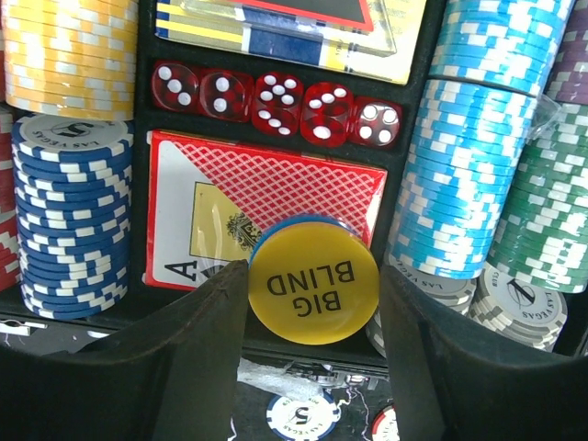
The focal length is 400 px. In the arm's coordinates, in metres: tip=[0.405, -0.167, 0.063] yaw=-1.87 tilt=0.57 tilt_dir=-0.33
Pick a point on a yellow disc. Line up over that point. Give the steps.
Yellow disc: pixel (313, 287)
Going straight down, the gripper lands at: (312, 271)
Error right in the image ≈ 0.001 m
Error up in the image ≈ -0.003 m
Image right, in the arm's axes = (cos(yaw), sin(yaw)) = (cos(-1.87), sin(-1.87)) = (-0.295, -0.956)
Image up, in the arm's axes = (-sin(yaw), cos(yaw)) = (0.956, -0.295)
Move = error right × image right + error up × image up = 0.001 × (-0.295, -0.956) + (-0.003) × (0.956, -0.295) = (-0.003, 0.000) m
Goal = tip + move = (0.405, -0.167) + (-0.003, 0.000) = (0.402, -0.167) m
Distance to move = √((-0.003)² + 0.000²) = 0.003 m
Lined up already (within 0.02 m)? 0.003 < 0.02, so yes
